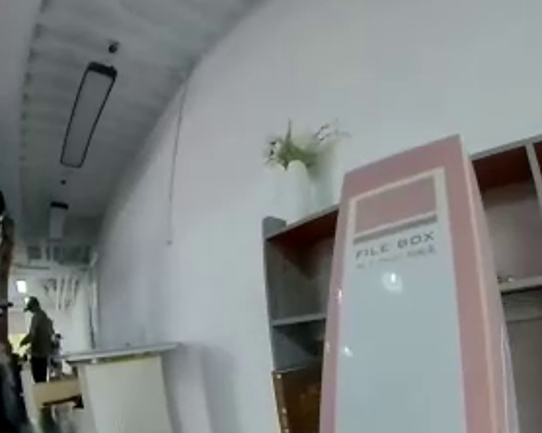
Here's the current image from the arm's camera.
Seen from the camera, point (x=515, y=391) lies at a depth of 33 centimeters.
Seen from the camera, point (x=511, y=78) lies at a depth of 49 centimeters.
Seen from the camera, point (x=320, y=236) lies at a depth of 77 centimeters.
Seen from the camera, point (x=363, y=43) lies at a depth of 88 centimeters.
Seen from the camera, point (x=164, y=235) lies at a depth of 189 centimeters.
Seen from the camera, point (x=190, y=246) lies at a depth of 154 centimeters.
